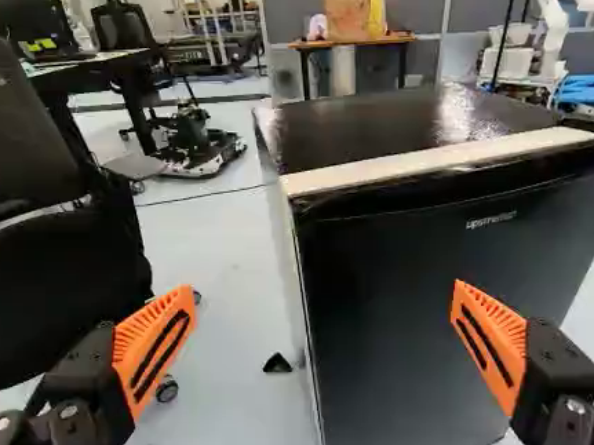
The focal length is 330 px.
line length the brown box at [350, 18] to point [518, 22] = 1453 mm
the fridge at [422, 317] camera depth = 440 mm
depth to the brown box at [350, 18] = 2404 mm
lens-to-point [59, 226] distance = 899 mm
